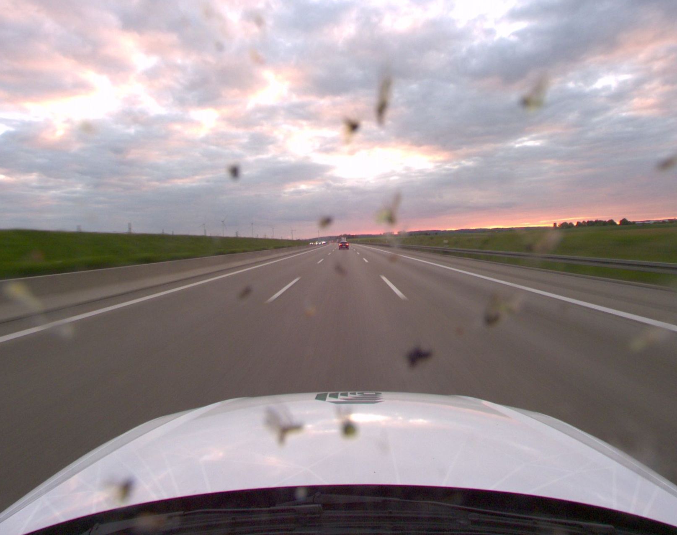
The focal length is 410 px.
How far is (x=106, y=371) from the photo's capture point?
500 centimetres

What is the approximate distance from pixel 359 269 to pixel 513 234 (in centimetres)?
1645

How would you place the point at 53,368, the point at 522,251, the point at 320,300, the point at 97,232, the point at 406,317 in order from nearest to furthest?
1. the point at 53,368
2. the point at 406,317
3. the point at 320,300
4. the point at 522,251
5. the point at 97,232

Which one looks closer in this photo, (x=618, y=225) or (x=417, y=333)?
(x=417, y=333)

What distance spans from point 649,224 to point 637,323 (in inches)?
515

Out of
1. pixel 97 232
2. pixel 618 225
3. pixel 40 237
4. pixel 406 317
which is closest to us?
pixel 406 317

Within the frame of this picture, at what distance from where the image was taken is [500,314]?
311 inches

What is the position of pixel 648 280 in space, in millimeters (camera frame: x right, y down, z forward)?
(9374, 361, 12232)

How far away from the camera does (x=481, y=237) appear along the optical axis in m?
37.0

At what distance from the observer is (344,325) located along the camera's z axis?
7240 mm

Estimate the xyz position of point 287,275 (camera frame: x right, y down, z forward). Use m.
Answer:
(-2.24, 0.32, 17.85)

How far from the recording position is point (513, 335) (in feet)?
20.6

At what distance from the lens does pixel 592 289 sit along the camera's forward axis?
11.3 m

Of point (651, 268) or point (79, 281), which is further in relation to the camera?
point (651, 268)

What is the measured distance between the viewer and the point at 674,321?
6947mm

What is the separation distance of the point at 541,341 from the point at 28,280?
10.2 metres

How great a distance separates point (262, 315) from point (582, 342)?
18.5 ft

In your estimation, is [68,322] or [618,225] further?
[618,225]

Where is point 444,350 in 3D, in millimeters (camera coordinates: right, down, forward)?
(1428, 1093, 5557)

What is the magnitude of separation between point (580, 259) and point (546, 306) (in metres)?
8.10

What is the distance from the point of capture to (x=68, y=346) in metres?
6.25

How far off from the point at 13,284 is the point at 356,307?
7228 millimetres

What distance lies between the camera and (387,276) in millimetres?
16578
